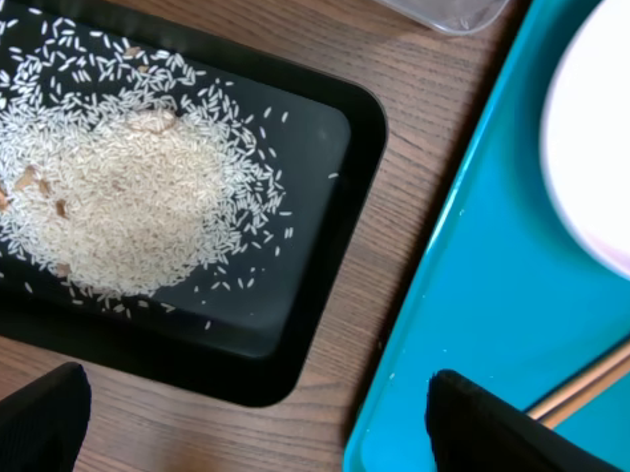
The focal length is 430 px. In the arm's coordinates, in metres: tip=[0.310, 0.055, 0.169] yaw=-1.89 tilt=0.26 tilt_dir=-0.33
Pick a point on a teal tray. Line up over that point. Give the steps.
Teal tray: at (517, 310)
Where the gripper would land: (259, 234)
Gap right in the picture ≈ 0.166 m
Gap up in the picture ≈ -0.048 m
Picture right, in the arm's axes = (cos(yaw), sin(yaw)) = (cos(-1.89), sin(-1.89)) = (-0.314, -0.949)
Picture up, in the arm's axes = (-sin(yaw), cos(yaw)) = (0.949, -0.314)
Move = gap right * picture right + gap up * picture up = 0.166 * (-0.314, -0.949) + (-0.048) * (0.949, -0.314) = (-0.098, -0.142) m
Target = tip + move = (0.310, 0.055) + (-0.098, -0.142) = (0.212, -0.087) m
Length of the move = sqrt((-0.098)^2 + (-0.142)^2) = 0.173 m
Lined up to begin with (within 0.02 m)? 0.173 >= 0.02, so no
